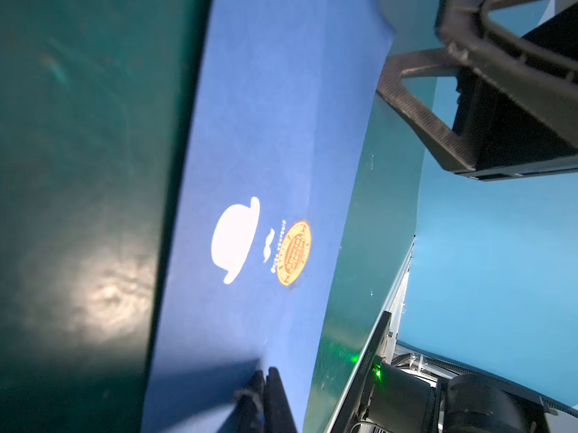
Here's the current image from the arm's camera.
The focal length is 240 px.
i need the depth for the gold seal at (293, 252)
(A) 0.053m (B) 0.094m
B
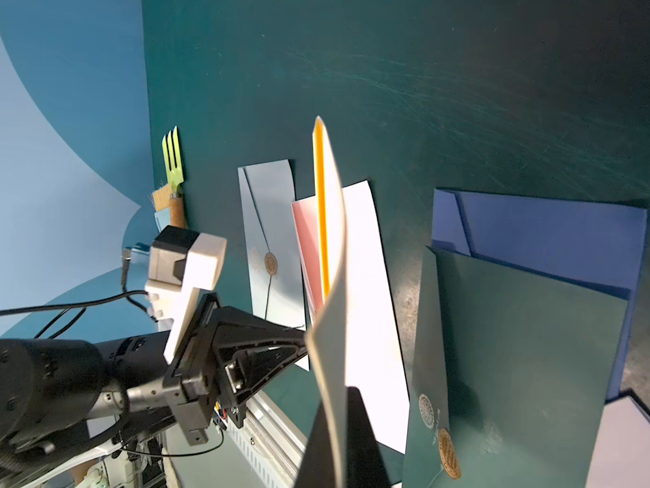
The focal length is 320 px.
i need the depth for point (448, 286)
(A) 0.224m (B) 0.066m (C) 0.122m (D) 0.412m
A
